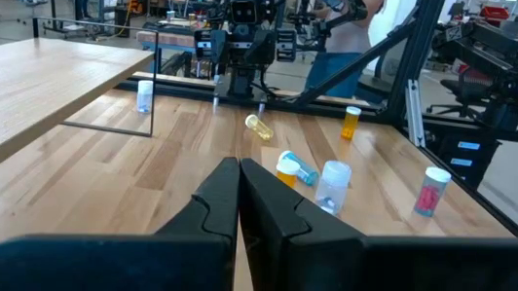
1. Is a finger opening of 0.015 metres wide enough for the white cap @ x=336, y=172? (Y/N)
N
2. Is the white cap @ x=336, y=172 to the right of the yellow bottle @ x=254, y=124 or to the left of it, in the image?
right
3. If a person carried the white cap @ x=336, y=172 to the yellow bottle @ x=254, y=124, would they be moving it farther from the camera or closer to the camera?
farther
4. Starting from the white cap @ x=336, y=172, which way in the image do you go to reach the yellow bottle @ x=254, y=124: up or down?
up
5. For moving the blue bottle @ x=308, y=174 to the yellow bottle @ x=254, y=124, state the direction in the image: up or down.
up
